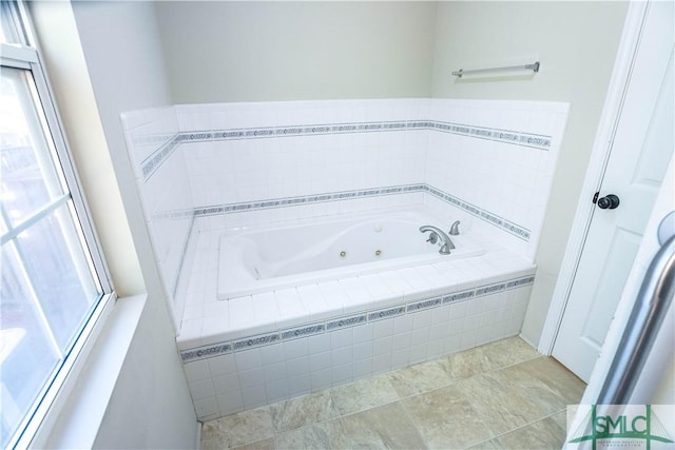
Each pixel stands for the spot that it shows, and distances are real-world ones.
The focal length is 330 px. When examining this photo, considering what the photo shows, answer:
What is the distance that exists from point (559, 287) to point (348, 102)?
1667 mm

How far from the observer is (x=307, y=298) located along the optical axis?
1.50m

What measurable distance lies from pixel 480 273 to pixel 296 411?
1122 mm

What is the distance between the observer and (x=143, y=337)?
934 mm

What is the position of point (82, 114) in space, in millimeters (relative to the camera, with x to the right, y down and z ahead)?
(-618, -269, 796)

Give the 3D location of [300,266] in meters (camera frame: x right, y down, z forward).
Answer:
(-0.26, 0.29, 2.32)

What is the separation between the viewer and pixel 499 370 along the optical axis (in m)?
1.70

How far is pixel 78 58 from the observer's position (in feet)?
2.50

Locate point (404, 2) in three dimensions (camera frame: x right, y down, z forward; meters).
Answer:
(0.44, -1.45, 2.13)

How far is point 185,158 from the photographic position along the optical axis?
208cm

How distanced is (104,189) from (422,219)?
2008 millimetres

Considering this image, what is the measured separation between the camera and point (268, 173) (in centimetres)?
226

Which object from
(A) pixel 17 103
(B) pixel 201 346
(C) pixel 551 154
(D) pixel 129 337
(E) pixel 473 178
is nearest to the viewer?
(A) pixel 17 103

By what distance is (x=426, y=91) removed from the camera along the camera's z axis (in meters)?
2.40

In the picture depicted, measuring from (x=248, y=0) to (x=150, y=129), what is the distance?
1.12 meters

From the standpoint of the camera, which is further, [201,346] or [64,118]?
[201,346]

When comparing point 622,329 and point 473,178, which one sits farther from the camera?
point 473,178

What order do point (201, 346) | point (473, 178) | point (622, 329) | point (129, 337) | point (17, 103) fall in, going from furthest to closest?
1. point (473, 178)
2. point (201, 346)
3. point (129, 337)
4. point (17, 103)
5. point (622, 329)

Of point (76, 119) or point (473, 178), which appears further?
point (473, 178)

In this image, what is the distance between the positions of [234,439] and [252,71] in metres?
1.97

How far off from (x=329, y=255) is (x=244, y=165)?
86 cm

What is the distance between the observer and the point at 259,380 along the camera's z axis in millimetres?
1459

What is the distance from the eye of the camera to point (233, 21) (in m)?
1.91
